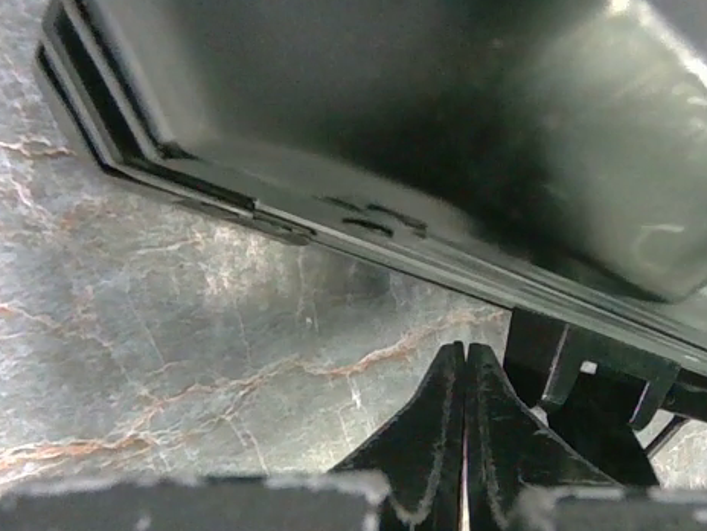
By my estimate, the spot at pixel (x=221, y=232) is 14 centimeters from the camera.
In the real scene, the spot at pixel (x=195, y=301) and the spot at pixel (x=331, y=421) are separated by 4 centimeters, point to point.
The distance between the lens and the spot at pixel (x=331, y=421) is 15 centimeters.
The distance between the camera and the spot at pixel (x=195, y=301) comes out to 14 centimeters.
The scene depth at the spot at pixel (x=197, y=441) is 14 centimeters.
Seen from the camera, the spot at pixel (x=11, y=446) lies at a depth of 13 centimeters.
